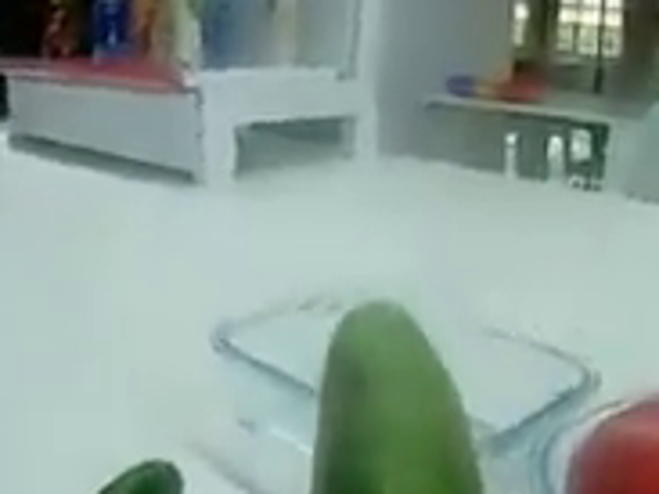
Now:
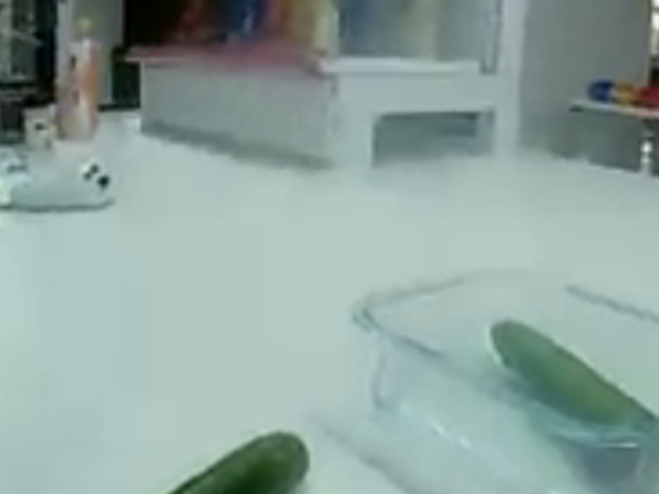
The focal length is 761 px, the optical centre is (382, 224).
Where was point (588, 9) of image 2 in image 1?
[450, 6]
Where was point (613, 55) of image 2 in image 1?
[476, 51]
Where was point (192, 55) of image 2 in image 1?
[57, 69]
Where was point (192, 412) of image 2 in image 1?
[71, 442]
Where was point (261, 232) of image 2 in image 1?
[127, 251]
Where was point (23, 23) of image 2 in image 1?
out of view
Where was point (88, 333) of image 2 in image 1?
out of view
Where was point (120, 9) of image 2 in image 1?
out of view
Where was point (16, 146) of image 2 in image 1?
out of view
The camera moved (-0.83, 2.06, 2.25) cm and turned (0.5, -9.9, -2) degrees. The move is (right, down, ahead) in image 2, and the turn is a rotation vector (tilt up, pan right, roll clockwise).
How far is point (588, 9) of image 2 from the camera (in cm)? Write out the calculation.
Match in image 1: (450, 6)
Lens distortion: too large to triangulate
Depth ≈ 325.8 cm
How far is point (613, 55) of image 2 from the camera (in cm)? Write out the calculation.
Match in image 1: (476, 51)
Lens distortion: too large to triangulate
Depth ≈ 343.2 cm
